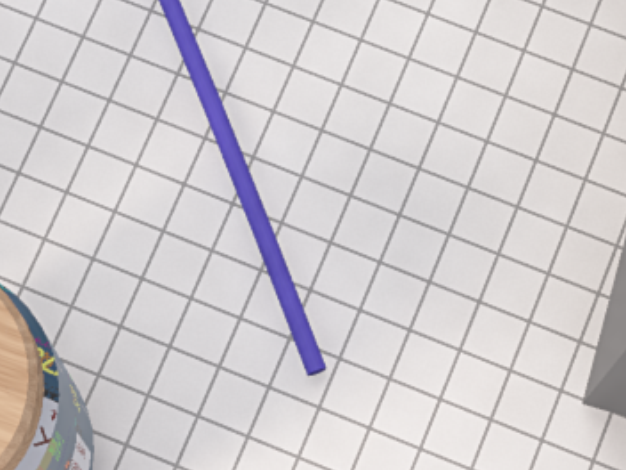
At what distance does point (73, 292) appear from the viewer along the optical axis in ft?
1.781

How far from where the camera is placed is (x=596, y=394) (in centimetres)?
51.9

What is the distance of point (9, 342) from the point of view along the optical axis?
1.408 feet

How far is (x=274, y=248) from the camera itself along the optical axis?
1.776 ft

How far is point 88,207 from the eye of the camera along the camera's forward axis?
0.550 meters

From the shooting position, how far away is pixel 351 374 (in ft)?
1.761
